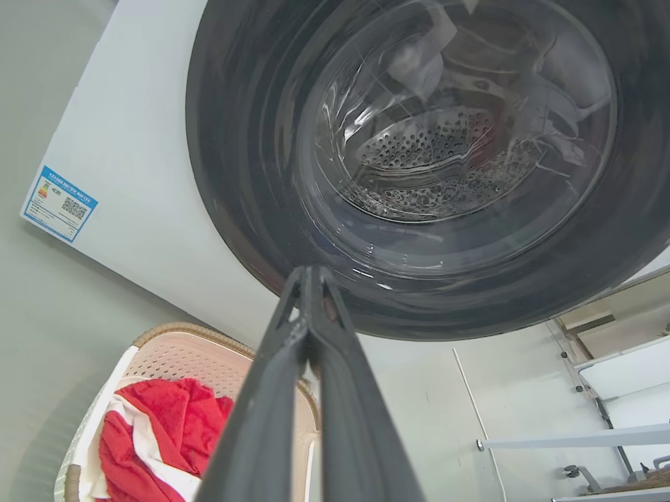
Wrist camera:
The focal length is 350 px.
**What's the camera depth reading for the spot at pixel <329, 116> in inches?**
14.5 in

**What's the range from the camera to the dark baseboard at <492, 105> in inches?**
dark baseboard not visible

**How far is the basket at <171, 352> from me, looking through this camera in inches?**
16.9 in

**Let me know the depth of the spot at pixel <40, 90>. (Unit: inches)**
22.3 in

